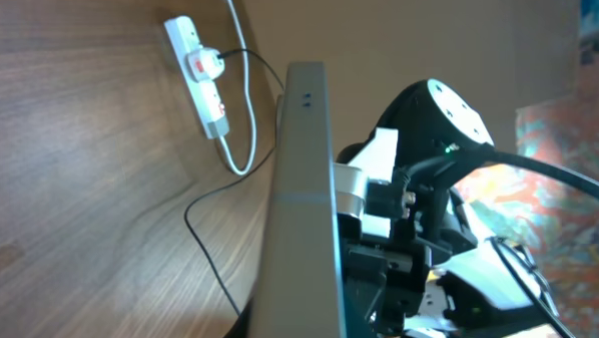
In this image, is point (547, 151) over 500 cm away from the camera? no
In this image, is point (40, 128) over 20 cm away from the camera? yes
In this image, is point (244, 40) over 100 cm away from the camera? no
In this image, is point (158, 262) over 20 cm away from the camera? yes
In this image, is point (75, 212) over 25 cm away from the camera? yes
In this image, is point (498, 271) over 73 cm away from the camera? no
